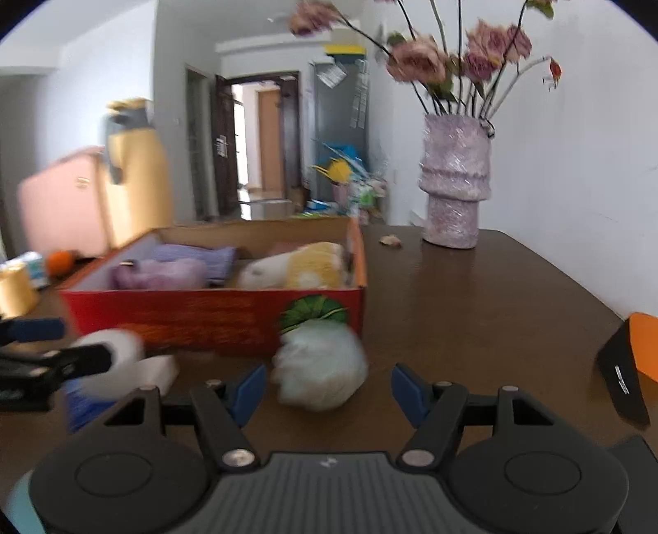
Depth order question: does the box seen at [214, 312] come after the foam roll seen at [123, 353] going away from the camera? Yes.
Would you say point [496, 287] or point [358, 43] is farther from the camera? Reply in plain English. For point [496, 287] versus point [358, 43], the deeper object is point [358, 43].
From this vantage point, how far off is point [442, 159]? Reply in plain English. Looking through the camera, point [442, 159] is about 44.9 centimeters away.
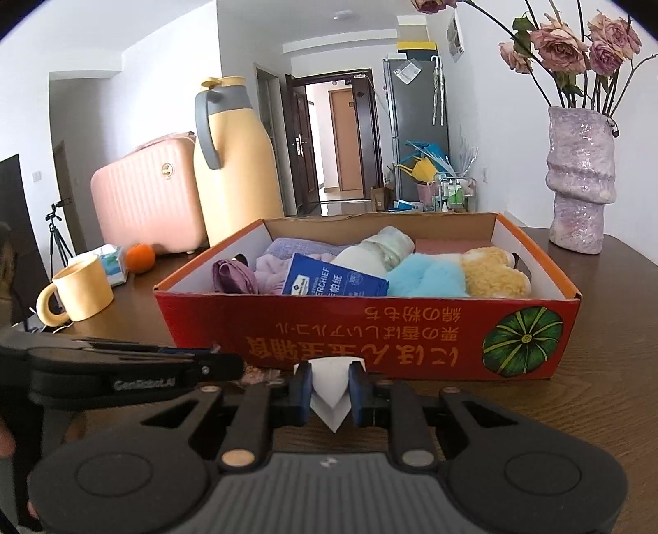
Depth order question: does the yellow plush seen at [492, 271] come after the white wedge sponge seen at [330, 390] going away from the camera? Yes.
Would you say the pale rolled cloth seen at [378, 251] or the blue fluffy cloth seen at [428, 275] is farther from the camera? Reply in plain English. For the pale rolled cloth seen at [378, 251] versus the blue fluffy cloth seen at [428, 275], the deeper object is the pale rolled cloth.
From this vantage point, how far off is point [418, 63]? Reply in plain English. Looking through the camera, point [418, 63] is about 215.1 centimeters away.
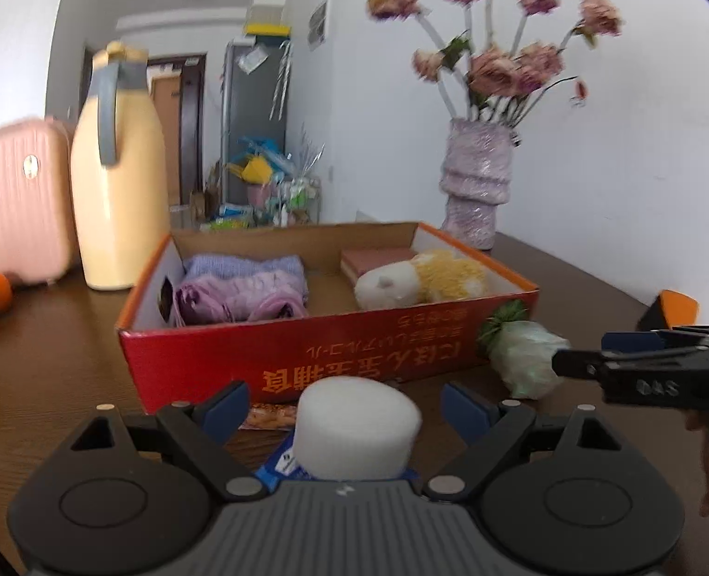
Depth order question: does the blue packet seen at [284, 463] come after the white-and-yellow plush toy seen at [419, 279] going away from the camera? No.
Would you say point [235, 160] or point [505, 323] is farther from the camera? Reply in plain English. For point [235, 160] versus point [505, 323], the deeper object is point [235, 160].
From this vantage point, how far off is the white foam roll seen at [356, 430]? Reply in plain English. Looking through the camera, the white foam roll seen at [356, 430] is about 13.0 centimeters away.
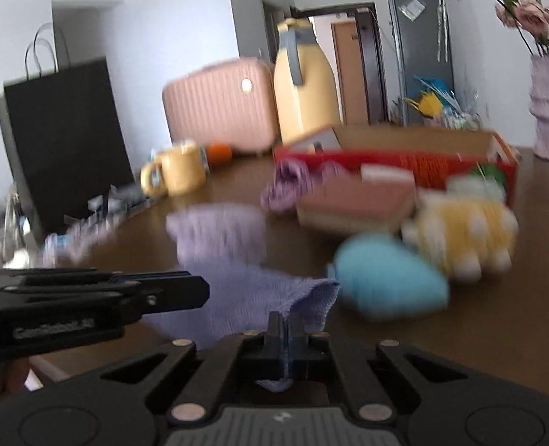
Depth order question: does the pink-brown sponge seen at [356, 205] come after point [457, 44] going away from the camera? No.
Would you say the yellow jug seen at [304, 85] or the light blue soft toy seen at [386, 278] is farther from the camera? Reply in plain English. For the yellow jug seen at [304, 85] versus the light blue soft toy seen at [386, 278], the deeper object is the yellow jug.
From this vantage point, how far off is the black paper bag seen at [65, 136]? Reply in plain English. Looking through the camera, the black paper bag seen at [65, 136] is about 52.3 centimeters away.
